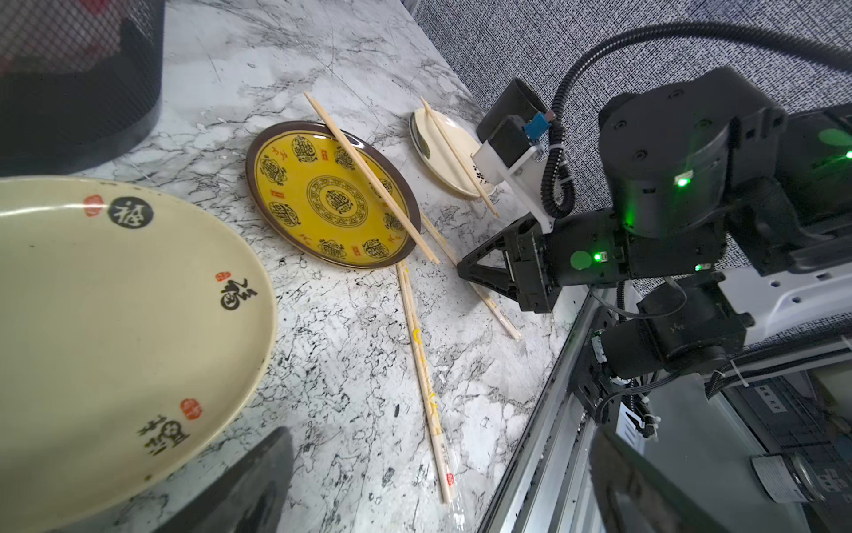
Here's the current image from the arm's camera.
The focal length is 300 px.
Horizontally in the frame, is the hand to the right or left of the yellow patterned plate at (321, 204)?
right

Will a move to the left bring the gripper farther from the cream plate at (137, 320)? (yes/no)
no

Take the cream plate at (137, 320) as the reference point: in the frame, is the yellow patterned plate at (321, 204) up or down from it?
up

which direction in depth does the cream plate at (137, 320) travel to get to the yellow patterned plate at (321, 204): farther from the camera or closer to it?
farther

